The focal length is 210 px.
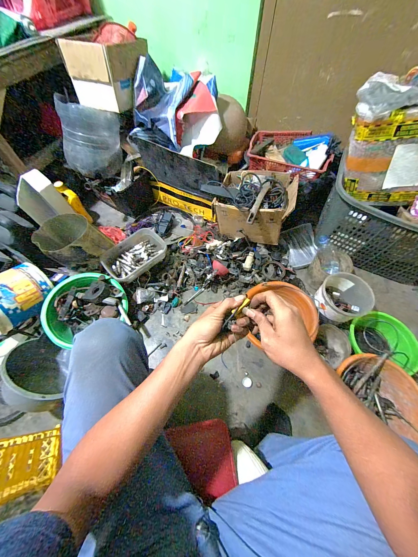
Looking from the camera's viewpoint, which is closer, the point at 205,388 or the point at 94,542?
the point at 94,542

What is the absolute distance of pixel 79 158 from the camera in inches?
35.80

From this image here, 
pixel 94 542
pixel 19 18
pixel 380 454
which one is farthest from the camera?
pixel 19 18

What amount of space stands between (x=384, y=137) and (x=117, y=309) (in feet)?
3.39

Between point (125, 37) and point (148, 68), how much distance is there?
0.11 metres

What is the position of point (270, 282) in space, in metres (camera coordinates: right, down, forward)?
(0.224, 0.015, 0.762)

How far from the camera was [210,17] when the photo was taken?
2.624 ft

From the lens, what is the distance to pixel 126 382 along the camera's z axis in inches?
14.48

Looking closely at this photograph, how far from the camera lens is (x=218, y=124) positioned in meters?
0.80

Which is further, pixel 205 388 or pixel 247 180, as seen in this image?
pixel 247 180

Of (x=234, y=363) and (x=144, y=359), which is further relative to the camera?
(x=234, y=363)

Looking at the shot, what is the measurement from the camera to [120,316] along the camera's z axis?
2.538 ft

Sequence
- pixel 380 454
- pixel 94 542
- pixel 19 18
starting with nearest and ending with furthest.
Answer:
pixel 380 454 → pixel 94 542 → pixel 19 18

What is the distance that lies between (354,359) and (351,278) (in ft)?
1.02

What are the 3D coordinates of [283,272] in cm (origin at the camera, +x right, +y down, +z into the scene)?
(32.0, -2.5, 90.0)

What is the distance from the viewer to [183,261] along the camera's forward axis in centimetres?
98.2

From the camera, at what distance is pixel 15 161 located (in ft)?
2.94

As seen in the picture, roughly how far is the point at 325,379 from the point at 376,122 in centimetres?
75.1

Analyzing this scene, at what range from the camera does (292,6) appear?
0.71 meters

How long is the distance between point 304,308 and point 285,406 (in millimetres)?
343

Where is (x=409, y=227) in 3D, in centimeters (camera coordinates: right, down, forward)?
(69.3, -17.7, 73.0)

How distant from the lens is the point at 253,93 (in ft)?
3.04

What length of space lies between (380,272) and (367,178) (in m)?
0.43
